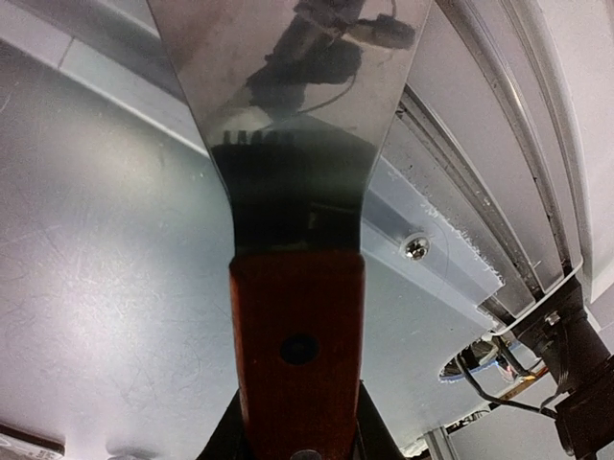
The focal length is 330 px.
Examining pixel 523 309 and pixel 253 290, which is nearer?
pixel 253 290

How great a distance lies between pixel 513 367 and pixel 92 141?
0.34 metres

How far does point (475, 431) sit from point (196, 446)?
1.466 feet

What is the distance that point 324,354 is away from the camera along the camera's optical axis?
0.200ft

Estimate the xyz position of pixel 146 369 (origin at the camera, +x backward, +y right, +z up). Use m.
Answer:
(-0.136, -0.073, -0.066)

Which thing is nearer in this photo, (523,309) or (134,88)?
(134,88)

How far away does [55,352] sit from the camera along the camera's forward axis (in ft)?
0.38

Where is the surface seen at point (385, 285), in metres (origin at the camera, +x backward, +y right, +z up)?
(-0.131, 0.035, -0.022)

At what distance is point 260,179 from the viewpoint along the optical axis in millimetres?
66

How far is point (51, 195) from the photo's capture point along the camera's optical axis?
73mm

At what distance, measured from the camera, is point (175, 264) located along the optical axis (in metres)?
0.10

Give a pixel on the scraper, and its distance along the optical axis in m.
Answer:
(297, 193), 0.066 m

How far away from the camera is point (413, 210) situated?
108 millimetres

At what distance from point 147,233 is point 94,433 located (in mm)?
220

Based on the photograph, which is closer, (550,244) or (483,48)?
(483,48)

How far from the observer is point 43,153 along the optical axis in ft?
0.21

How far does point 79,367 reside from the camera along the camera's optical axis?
12.6cm

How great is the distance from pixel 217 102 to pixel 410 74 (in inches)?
2.01
